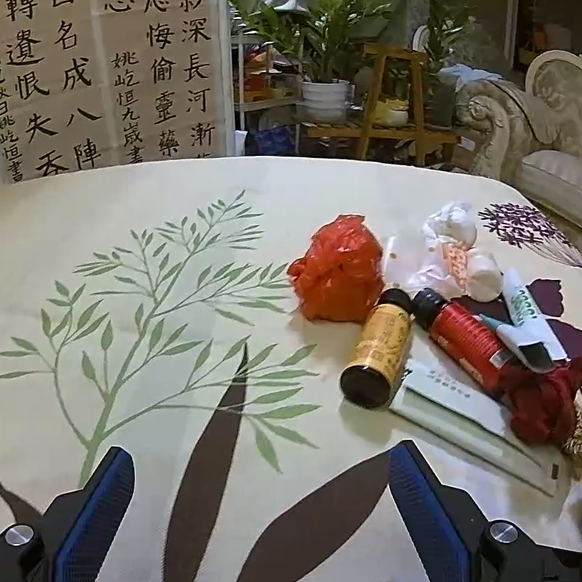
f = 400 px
The direct distance between the black cap at (427,303) and the red plastic bag at (337,282) works out to 52 mm.
The width across the red plastic bag at (337,282) works out to 49 mm.
